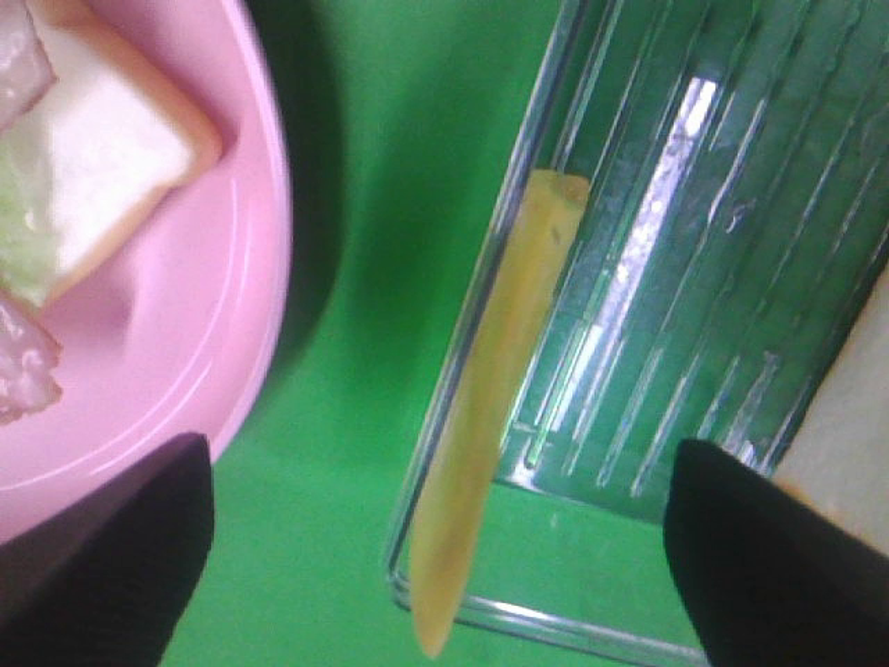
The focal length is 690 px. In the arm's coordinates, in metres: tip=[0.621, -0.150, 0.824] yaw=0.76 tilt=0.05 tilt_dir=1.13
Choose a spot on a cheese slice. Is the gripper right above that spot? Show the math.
Cheese slice: at (488, 418)
Where the gripper would land: (445, 489)
Offset right in the picture ≈ 0.007 m
Offset up in the picture ≈ 0.016 m
Picture right, in the arm's axes = (cos(yaw), sin(yaw)) = (cos(0.76), sin(0.76)) = (0.725, 0.689)
Picture up, in the arm's axes = (-sin(yaw), cos(yaw)) = (-0.689, 0.725)
Move = offset right · picture right + offset up · picture up = 0.007 · (0.725, 0.689) + 0.016 · (-0.689, 0.725) = (-0.006, 0.016) m
New position = tip + move = (0.621, -0.150) + (-0.006, 0.016) = (0.615, -0.134) m
Distance to move = √((-0.006)² + 0.016²) = 0.017 m
Lined up (within 0.02 m)? 0.017 < 0.02, so yes
